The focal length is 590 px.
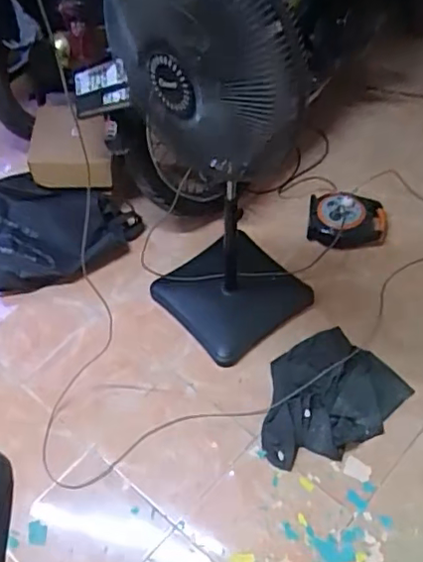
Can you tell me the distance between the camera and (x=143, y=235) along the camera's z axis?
1.89 meters

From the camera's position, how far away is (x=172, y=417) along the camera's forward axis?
5.041 ft

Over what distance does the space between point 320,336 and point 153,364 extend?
18.48 inches

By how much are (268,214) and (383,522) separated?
1.01 m

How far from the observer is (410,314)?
5.755 feet

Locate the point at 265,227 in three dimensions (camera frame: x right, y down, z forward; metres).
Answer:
(0.176, -0.172, 1.970)

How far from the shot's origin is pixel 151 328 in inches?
65.78

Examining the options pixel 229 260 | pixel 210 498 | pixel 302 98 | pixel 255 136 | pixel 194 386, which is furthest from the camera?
pixel 302 98

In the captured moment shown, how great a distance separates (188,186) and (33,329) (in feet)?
2.25

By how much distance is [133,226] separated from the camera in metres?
1.89

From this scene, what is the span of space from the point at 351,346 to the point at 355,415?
216mm

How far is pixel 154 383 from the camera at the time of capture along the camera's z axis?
5.189ft

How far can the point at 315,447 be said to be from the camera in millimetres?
1472

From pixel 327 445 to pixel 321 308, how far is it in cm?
39.9

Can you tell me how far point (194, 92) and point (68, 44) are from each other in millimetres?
745

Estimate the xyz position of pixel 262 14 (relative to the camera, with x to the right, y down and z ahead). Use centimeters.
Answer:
(8.0, -42.1, 98.6)

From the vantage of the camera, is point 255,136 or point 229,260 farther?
point 229,260

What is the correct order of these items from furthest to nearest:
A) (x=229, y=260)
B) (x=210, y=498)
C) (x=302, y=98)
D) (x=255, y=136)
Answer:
(x=302, y=98)
(x=229, y=260)
(x=210, y=498)
(x=255, y=136)

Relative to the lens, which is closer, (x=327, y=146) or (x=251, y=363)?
(x=251, y=363)

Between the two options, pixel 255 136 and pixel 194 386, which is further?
pixel 194 386

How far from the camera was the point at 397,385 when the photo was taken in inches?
63.53

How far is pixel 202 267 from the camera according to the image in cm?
179.7

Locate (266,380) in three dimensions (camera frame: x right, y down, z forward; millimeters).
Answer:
(148, 269, 1589)
